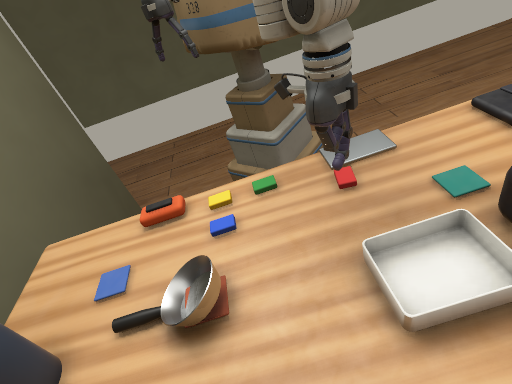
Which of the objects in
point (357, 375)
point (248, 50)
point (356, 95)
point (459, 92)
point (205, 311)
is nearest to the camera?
point (357, 375)

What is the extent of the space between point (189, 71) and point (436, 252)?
3884 millimetres

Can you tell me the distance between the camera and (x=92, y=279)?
58.4 cm

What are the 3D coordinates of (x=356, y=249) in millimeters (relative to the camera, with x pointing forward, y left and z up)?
(463, -154, -88)

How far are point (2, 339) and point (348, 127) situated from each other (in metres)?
0.550

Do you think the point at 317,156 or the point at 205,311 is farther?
the point at 317,156

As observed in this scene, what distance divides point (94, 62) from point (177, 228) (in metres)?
3.773

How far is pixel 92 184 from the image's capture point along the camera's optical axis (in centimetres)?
140.5

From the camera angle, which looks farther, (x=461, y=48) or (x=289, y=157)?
(x=461, y=48)

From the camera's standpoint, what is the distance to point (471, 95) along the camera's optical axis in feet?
6.633

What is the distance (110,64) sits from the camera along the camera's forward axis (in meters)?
3.601

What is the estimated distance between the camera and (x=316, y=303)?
416 millimetres

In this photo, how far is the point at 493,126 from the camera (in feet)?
1.905

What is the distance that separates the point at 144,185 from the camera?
94.01 inches

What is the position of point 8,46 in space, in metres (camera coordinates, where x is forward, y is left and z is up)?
(1.163, 0.954, 0.561)

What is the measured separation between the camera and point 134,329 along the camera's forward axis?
47.0 centimetres

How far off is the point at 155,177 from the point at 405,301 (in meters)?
2.298

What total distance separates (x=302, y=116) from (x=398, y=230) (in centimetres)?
84.2

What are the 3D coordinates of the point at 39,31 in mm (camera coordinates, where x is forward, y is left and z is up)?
(3300, 2368, 1756)

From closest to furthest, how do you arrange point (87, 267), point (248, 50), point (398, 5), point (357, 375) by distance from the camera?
point (357, 375) → point (87, 267) → point (248, 50) → point (398, 5)

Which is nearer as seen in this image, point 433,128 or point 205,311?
point 205,311

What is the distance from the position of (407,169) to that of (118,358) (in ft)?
1.880

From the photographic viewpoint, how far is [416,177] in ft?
1.768
